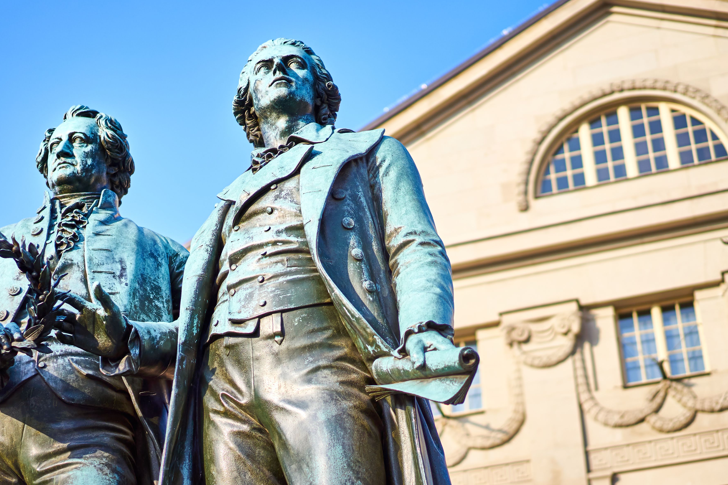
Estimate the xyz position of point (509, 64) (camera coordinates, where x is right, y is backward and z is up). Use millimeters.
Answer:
(3083, -30281, 3763)

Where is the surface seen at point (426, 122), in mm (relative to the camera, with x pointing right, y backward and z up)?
(1310, -30137, 2526)

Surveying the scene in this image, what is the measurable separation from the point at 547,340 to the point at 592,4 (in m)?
7.64

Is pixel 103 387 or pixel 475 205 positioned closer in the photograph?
pixel 103 387

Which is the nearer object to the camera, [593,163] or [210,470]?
[210,470]

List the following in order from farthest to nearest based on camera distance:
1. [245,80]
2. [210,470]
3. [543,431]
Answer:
[543,431], [245,80], [210,470]

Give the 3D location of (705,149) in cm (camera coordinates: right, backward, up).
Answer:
(674, -2839, 185)

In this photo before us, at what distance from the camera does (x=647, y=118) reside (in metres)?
29.0

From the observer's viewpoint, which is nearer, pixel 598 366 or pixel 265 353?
pixel 265 353

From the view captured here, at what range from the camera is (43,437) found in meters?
5.76

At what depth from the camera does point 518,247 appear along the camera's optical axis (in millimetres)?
28148

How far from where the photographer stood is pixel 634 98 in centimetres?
2893

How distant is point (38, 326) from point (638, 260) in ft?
75.9

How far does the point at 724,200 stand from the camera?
1078 inches

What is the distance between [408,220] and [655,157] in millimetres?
23636

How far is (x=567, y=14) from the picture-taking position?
30.2 meters

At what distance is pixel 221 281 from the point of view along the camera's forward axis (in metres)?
5.74

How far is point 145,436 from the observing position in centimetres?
592

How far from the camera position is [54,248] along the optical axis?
21.0ft

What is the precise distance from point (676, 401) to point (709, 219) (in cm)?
373

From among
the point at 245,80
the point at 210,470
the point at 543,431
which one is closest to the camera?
the point at 210,470

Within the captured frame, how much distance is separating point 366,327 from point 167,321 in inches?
51.5

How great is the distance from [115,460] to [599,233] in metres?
22.7
